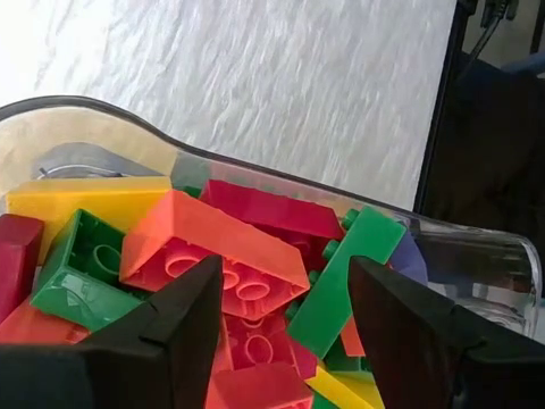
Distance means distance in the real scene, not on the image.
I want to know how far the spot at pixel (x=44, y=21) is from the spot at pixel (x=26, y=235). Approximately 11.2 centimeters.
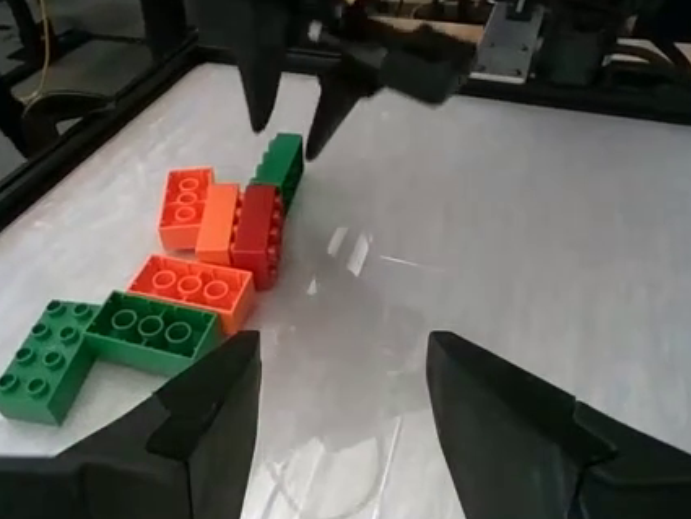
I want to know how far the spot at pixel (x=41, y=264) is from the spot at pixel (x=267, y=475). Approximately 21.1 centimeters.
